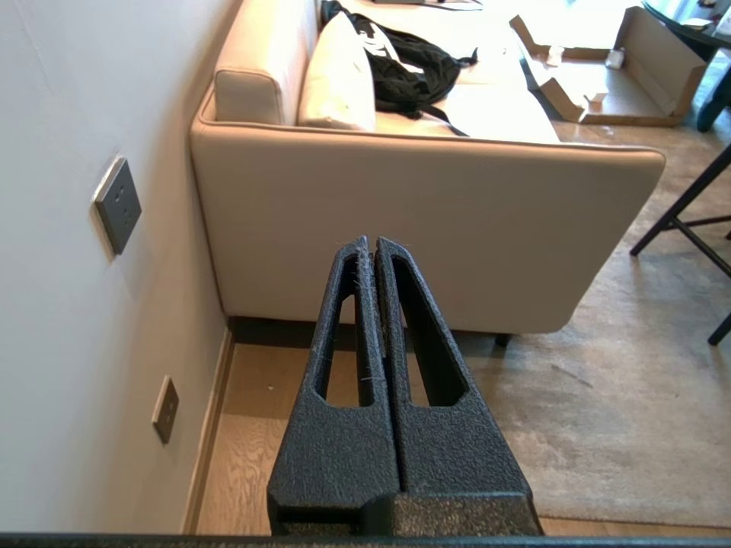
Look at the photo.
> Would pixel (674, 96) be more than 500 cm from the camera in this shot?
no
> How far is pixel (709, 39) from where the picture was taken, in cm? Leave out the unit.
205.0
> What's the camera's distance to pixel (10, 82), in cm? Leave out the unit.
37.0
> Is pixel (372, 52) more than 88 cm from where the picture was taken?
yes
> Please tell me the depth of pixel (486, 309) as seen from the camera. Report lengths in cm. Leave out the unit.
119.0
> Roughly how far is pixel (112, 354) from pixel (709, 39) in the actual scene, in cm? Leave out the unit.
241.7
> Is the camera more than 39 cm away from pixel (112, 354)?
yes
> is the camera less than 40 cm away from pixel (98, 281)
no
